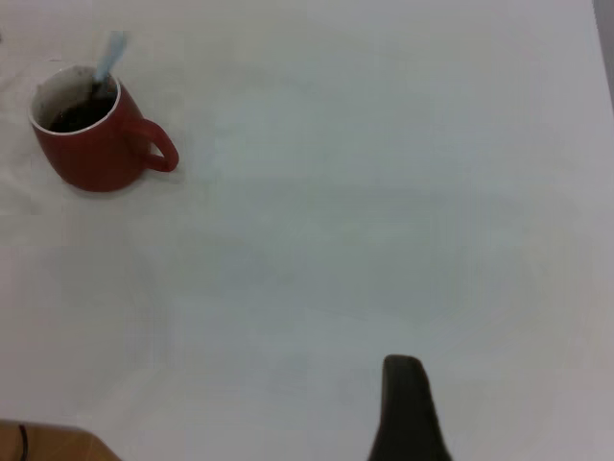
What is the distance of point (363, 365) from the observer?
494mm

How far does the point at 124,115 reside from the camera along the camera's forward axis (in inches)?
20.64

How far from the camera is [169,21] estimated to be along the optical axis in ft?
2.253

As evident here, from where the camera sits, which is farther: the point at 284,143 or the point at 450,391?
the point at 284,143

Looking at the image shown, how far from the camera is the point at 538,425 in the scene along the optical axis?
46.9cm

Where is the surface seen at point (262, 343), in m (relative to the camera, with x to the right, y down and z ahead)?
(-0.034, 0.093, 0.505)

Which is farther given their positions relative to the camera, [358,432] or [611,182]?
[611,182]

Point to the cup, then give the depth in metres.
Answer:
(91,154), 0.528 metres

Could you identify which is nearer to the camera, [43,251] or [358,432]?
[358,432]

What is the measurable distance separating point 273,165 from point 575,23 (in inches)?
15.50

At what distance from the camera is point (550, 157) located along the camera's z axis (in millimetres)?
589

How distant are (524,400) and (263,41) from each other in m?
0.462

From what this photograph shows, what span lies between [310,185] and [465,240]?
0.158 m

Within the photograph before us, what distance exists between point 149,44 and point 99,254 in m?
0.265

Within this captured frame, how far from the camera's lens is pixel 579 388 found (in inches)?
18.99

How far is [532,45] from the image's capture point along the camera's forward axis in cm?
66.2

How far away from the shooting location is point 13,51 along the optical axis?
2.194 feet

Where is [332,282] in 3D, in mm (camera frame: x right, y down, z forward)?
(28, 43, 530)
